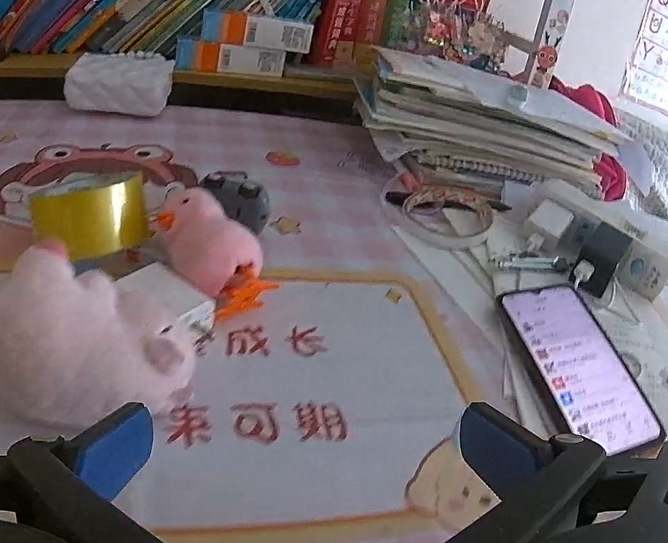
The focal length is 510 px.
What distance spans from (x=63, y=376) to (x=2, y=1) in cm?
64.5

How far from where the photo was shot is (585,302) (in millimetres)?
382

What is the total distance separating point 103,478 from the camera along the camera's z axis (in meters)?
0.097

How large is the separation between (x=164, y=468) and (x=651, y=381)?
0.350 meters

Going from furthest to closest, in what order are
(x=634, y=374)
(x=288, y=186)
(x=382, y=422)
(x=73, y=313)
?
(x=288, y=186)
(x=634, y=374)
(x=382, y=422)
(x=73, y=313)

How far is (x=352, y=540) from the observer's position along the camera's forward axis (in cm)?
22.2

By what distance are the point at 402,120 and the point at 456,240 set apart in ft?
0.452

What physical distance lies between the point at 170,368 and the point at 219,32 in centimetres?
52.2

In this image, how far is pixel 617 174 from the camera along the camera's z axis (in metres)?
0.671

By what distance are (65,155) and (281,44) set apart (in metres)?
0.322

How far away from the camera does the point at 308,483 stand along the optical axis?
0.801 feet

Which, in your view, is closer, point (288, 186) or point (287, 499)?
point (287, 499)

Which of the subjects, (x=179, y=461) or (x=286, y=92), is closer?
(x=179, y=461)

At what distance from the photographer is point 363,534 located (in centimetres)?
22.6

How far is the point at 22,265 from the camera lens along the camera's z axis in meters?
0.208

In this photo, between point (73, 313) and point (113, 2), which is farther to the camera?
point (113, 2)

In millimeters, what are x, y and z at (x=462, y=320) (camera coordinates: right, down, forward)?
(95, 36, 381)

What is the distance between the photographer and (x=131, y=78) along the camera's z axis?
1.737 ft

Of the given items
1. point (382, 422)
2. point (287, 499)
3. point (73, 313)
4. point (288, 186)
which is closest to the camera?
point (73, 313)

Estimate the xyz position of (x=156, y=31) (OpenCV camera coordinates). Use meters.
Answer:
(-0.238, -0.331, 0.632)

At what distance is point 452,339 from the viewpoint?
36.2 centimetres

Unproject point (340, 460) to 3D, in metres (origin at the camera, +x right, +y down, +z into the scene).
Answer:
(0.004, 0.098, 0.259)

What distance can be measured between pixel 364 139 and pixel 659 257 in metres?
0.380
